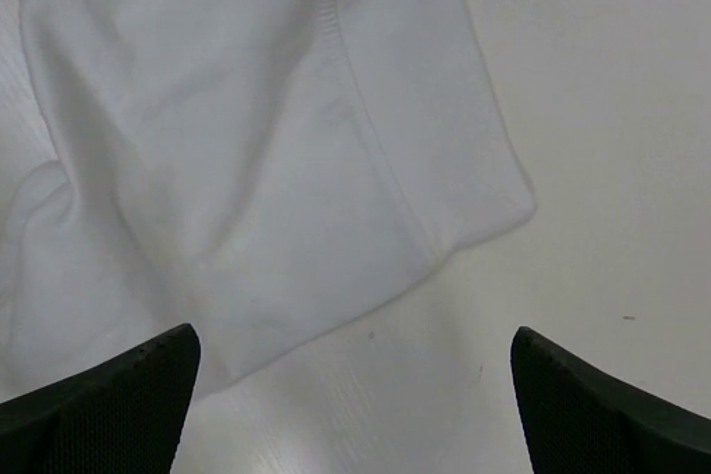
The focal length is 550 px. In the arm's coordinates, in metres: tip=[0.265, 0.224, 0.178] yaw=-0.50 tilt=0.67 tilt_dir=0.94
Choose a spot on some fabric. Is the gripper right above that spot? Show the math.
Fabric: pixel (271, 112)
Where the gripper would land: (337, 242)
Error right in the image: about -0.034 m
Error up in the image: about 0.071 m
Image right, in the arm's axes = (cos(yaw), sin(yaw)) = (cos(-0.50), sin(-0.50)) = (0.878, -0.479)
Image up, in the arm's axes = (-sin(yaw), cos(yaw)) = (0.479, 0.878)
Move = error right * image right + error up * image up = -0.034 * (0.878, -0.479) + 0.071 * (0.479, 0.878) = (0.004, 0.079) m
Target = tip + move = (0.265, 0.224) + (0.004, 0.079) = (0.269, 0.303) m
Distance to move = sqrt(0.004^2 + 0.079^2) = 0.079 m
Lined up (within 0.02 m)? 0.079 >= 0.02, so no
